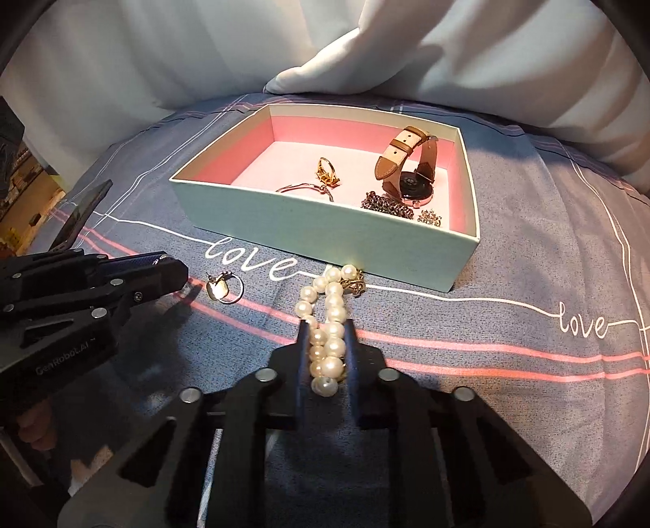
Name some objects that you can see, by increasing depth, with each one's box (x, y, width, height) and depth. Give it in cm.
1. light blue box: [169, 104, 311, 188]; 12.4 cm
2. silver ring: [206, 270, 39, 35]; 14.8 cm
3. brown strap wristwatch: [375, 126, 63, 75]; 15.6 cm
4. dark beaded bracelet: [361, 191, 53, 28]; 18.0 cm
5. gold ring: [315, 157, 25, 31]; 20.7 cm

